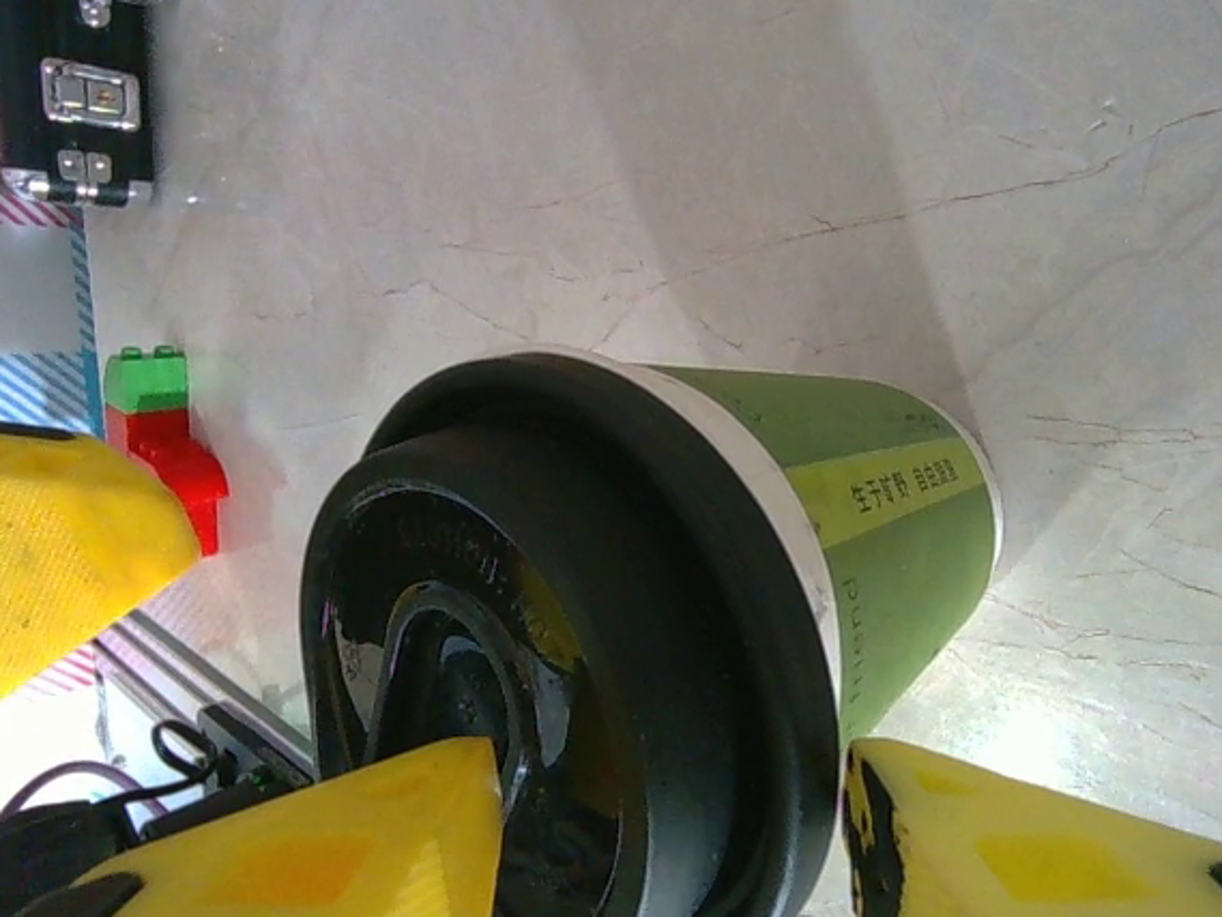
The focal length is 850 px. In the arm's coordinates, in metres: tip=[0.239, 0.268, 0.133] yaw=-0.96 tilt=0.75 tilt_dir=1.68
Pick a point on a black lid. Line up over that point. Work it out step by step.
Black lid: pixel (626, 570)
Where the gripper would land: (669, 782)
Offset right in the picture ≈ -0.002 m
Offset up in the picture ≈ 0.025 m
Picture right, in the arm's axes = (cos(yaw), sin(yaw)) = (cos(-0.96), sin(-0.96)) = (0.574, -0.819)
Picture up, in the arm's axes = (-sin(yaw), cos(yaw)) = (0.819, 0.574)
Move = offset right * picture right + offset up * picture up = -0.002 * (0.574, -0.819) + 0.025 * (0.819, 0.574) = (0.019, 0.016) m
New position = tip + move = (0.239, 0.268) + (0.019, 0.016) = (0.258, 0.284) m
Length of the move = sqrt(0.019^2 + 0.016^2) = 0.025 m
Lined up before moving (within 0.02 m)? 0.025 >= 0.02, so no
